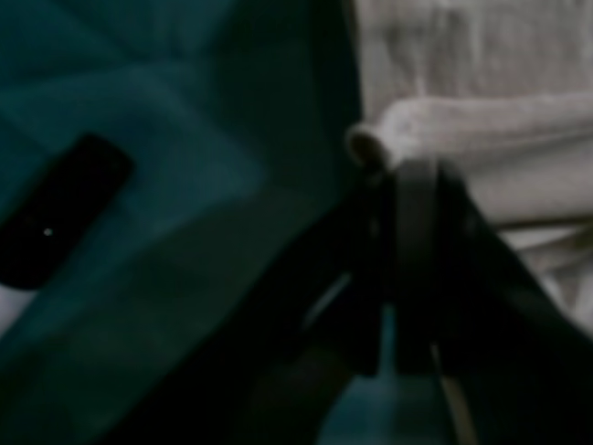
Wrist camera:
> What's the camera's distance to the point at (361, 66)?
0.138 m
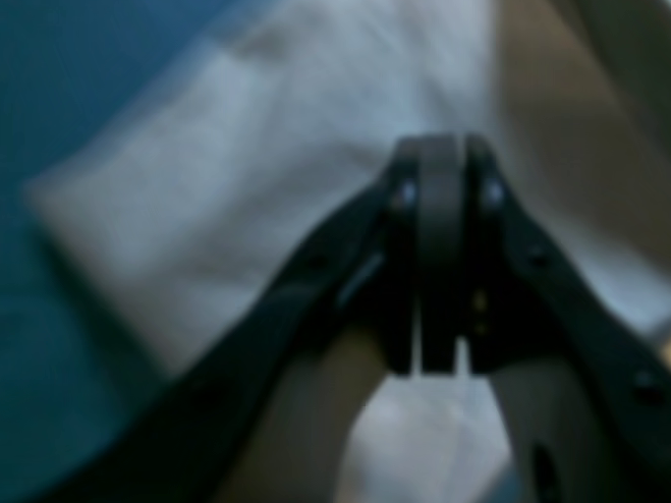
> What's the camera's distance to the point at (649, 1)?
0.160 m
